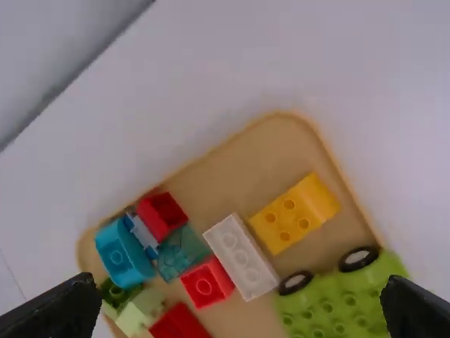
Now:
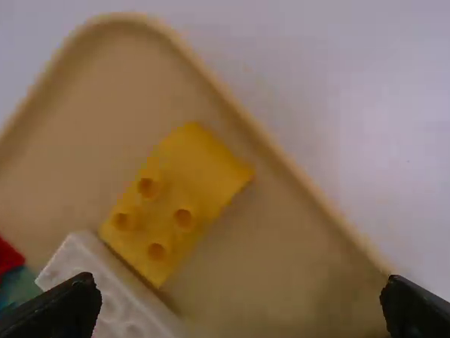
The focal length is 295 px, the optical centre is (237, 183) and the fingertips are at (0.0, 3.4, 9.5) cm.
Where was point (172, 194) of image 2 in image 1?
[301, 210]
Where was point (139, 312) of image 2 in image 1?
[257, 265]
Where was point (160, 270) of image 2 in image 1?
[282, 245]
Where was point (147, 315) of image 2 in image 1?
[262, 267]
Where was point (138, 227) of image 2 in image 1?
[278, 222]
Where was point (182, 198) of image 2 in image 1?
[306, 213]
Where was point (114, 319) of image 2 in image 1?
[242, 265]
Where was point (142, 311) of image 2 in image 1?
[260, 265]
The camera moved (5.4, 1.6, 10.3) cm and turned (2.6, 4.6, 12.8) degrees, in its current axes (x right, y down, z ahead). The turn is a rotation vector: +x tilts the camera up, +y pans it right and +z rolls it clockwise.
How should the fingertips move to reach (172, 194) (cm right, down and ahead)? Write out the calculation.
Match in image 1: (301, 210)
Lens distortion: small
With the camera's turn undone = (301, 210) rotated by (-2.6, -4.6, -12.8) degrees = (283, 211)
Disparity in x = 283 − 172 = 111 px
Pixels from centre = 283 − 237 = 46 px
Depth = (focal length × move right − pixels from centre × move ahead) / disparity = (295 × 5.4 − 46 × 10.3) / 111 = (1593 − 473.8) / 111 = 1119.2 / 111 = 10.1 cm
Right of the camera = (x − centre x) × depth / focal length = (172 − 237) × 10.1 / 295 = -2.2 cm
Down from the camera = (y − centre y) × depth / focal length = (194 − 183) × 10.1 / 295 = 0.4 cm
Offset = (right, down, depth) − fingertips = (-2.2, 0.4, 10.1) − (0.0, 3.4, 9.5) = (-2.2, -3.0, 0.6) cm
Would the fingertips close on that exact spot? no
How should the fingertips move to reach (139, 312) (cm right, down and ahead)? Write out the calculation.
Match in image 1: (257, 265)
Lens distortion: small
With the camera's turn undone = (257, 265) rotated by (-2.6, -4.6, -12.8) degrees = (253, 275)
Disparity in x = 253 − 139 = 114 px
Pixels from centre = 253 − 237 = 16 px
Depth = (focal length × move right − pixels from centre × move ahead) / disparity = (295 × 5.4 − 16 × 10.3) / 114 = (1593 − 164.8) / 114 = 1428.2 / 114 = 12.5 cm
Right of the camera = (x − centre x) × depth / focal length = (139 − 237) × 12.5 / 295 = -4.2 cm
Down from the camera = (y − centre y) × depth / focal length = (312 − 183) × 12.5 / 295 = 5.5 cm
Offset = (right, down, depth) − fingertips = (-4.2, 5.5, 12.5) − (0.0, 3.4, 9.5) = (-4.2, 2.1, 3.0) cm
Would the fingertips close on that exact spot? no
